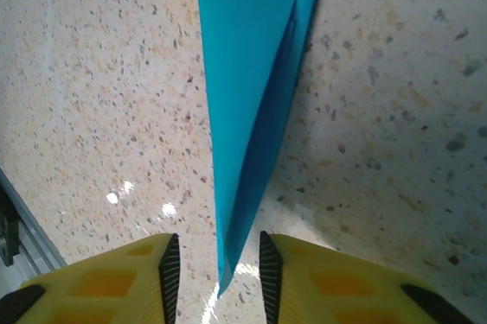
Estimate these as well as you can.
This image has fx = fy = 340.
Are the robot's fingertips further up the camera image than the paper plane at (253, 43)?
no
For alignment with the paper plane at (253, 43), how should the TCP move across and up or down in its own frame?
right 10 mm; up 49 mm
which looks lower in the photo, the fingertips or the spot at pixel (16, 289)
the spot at pixel (16, 289)
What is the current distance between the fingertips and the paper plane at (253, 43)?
60 mm
